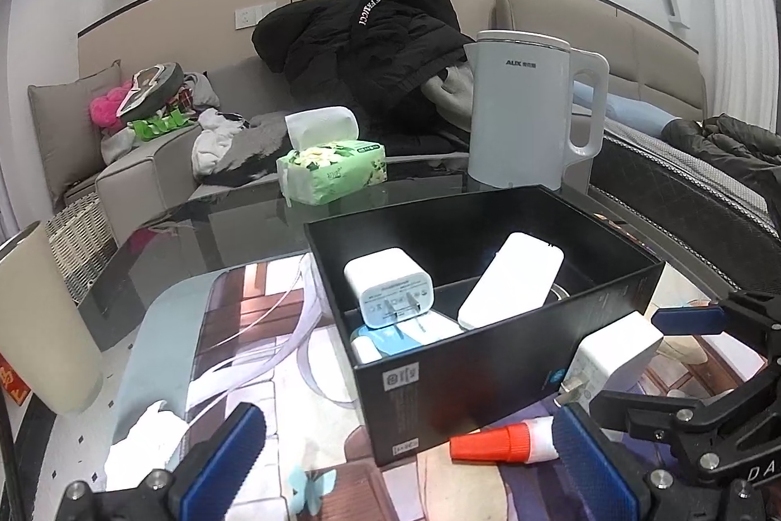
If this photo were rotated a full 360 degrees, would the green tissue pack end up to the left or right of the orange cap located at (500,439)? Left
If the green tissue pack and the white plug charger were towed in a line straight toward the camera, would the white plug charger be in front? Yes
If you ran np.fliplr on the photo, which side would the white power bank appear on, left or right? Left
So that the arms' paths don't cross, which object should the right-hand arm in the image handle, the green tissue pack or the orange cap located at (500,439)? The orange cap
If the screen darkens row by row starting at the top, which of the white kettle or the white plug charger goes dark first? The white kettle
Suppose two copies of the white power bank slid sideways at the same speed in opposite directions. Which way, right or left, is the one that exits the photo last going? Left
